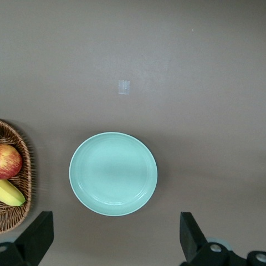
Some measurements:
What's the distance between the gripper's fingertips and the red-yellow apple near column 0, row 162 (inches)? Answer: roughly 14.5 inches
